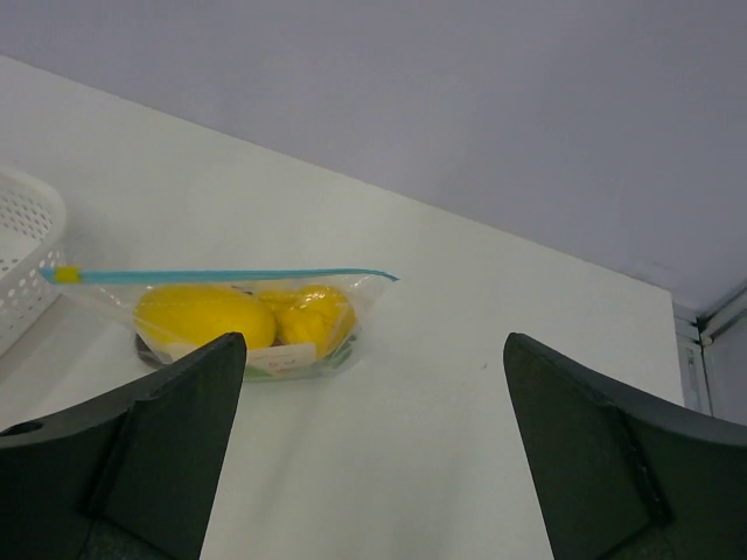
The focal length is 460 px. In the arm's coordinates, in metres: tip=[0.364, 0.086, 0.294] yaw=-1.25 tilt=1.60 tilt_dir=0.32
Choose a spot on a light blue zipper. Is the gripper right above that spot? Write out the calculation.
Light blue zipper: pixel (63, 274)
Where the gripper would land: (325, 544)
Error right in the image ≈ -0.181 m
Error up in the image ≈ 0.110 m
Image right, in the arm's axes = (cos(yaw), sin(yaw)) = (cos(-1.25), sin(-1.25)) = (0.315, -0.949)
Image up, in the arm's axes = (-sin(yaw), cos(yaw)) = (0.949, 0.315)
Move = error right * image right + error up * image up = -0.181 * (0.315, -0.949) + 0.110 * (0.949, 0.315) = (0.047, 0.206) m
Target = tip + move = (0.364, 0.086) + (0.047, 0.206) = (0.411, 0.292) m
Distance to move = sqrt(0.047^2 + 0.206^2) = 0.211 m
Lined up (within 0.02 m)? 0.211 >= 0.02, so no
